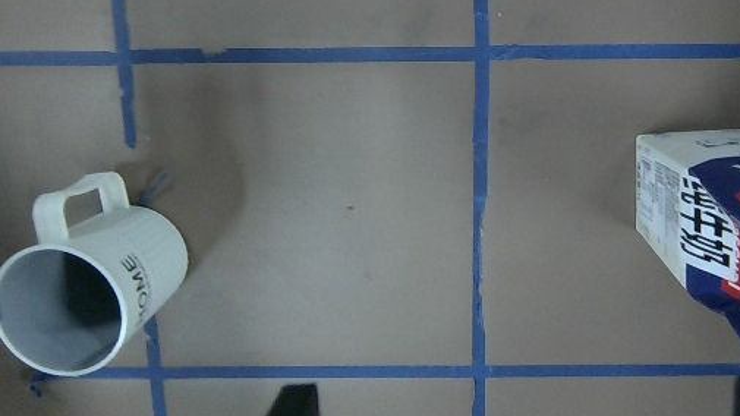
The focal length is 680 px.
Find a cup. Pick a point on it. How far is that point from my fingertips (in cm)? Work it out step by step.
Where the fingertips would meet: pixel (521, 394), depth ≈ 16.0 cm
Cup: pixel (85, 287), depth ≈ 47.5 cm
Ahead = object depth − fingertip depth = 47.5 − 16.0 = 31.5 cm
Right of the fingertips ≈ -28.1 cm
Down from the fingertips ≈ 3.9 cm
Total distance = √(ahead² + right² + down²) = √(31.5² + (-28.1)² + 3.9²) = 42.4 cm
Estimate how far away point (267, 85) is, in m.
0.470
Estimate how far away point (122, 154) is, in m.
0.481
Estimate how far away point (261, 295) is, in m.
0.503
